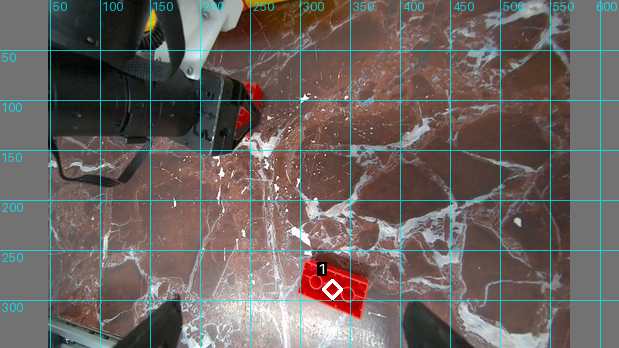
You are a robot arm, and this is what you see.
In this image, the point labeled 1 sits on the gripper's right.
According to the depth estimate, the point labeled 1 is 225 millimetres from the camera.
